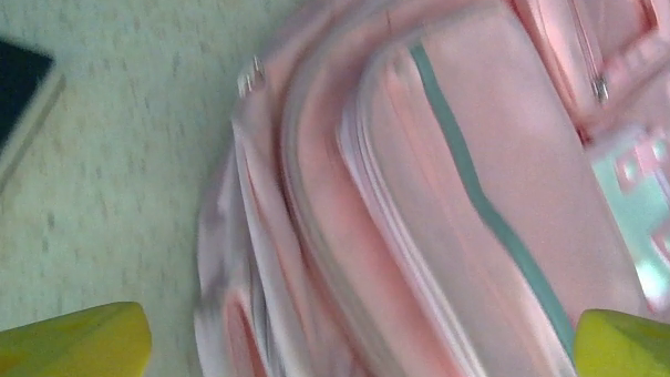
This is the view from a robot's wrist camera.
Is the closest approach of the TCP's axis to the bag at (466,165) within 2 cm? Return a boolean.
false
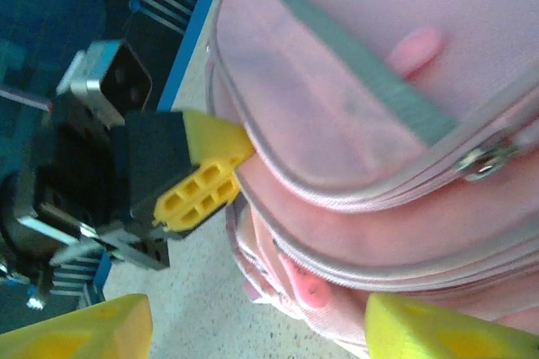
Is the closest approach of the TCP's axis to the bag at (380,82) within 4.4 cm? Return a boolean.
false
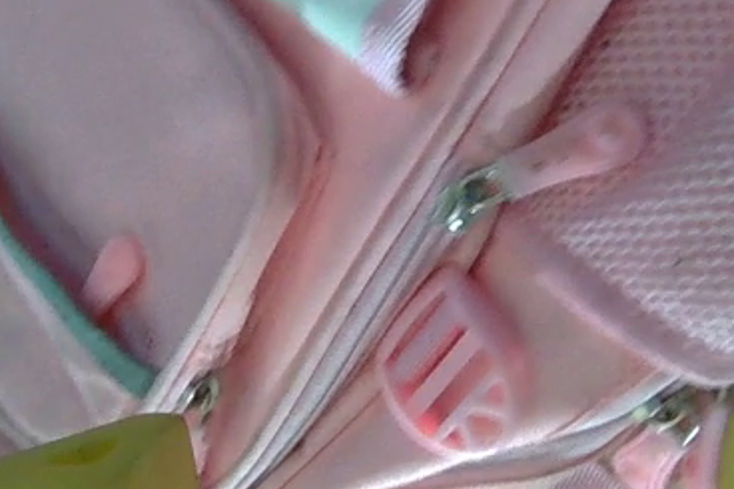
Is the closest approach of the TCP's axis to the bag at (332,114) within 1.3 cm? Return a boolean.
false
